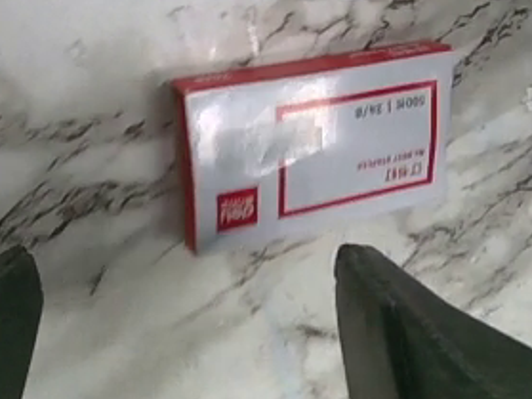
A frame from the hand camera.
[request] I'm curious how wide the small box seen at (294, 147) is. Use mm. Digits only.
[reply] 39
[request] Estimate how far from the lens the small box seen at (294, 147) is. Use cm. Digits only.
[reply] 16.6
